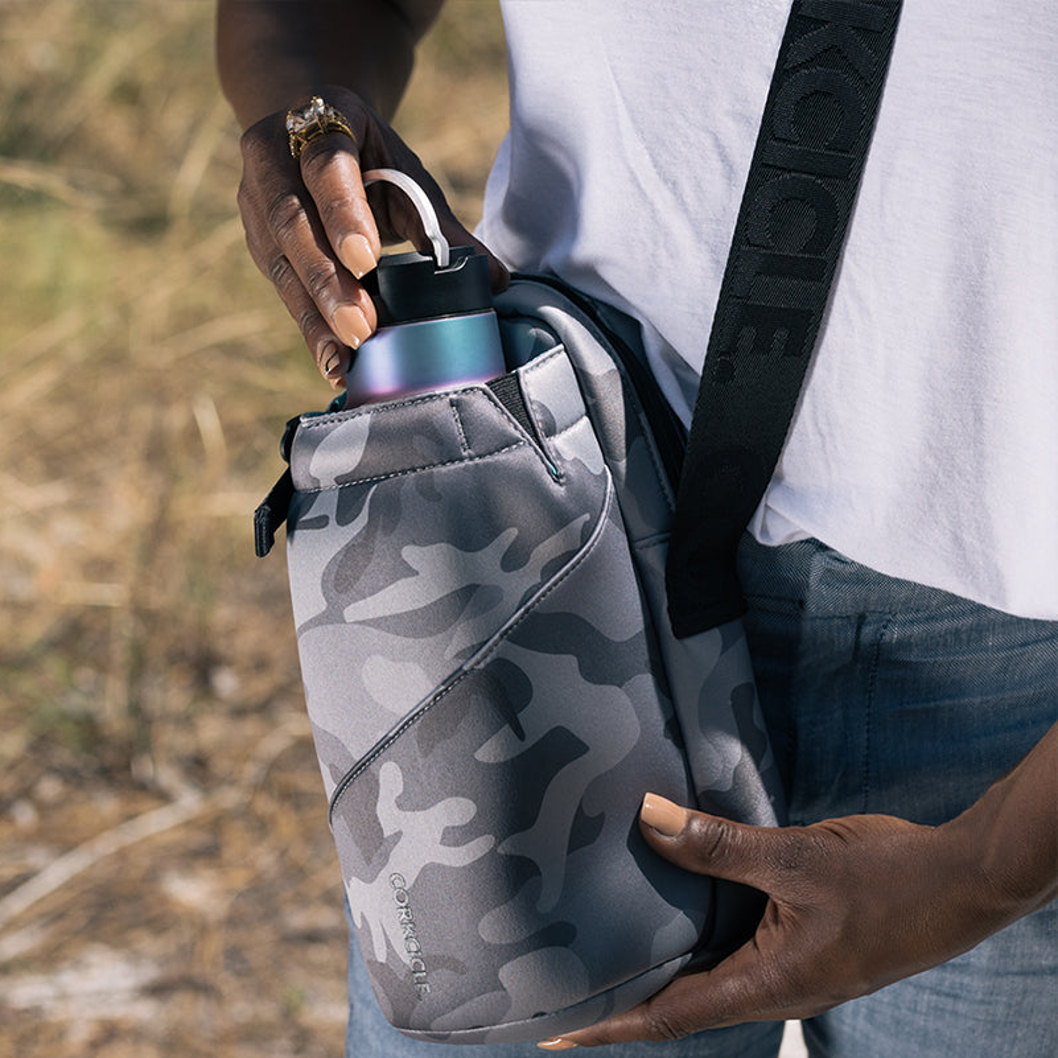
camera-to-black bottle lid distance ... 762 mm
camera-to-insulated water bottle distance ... 768 mm
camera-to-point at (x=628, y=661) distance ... 786 mm
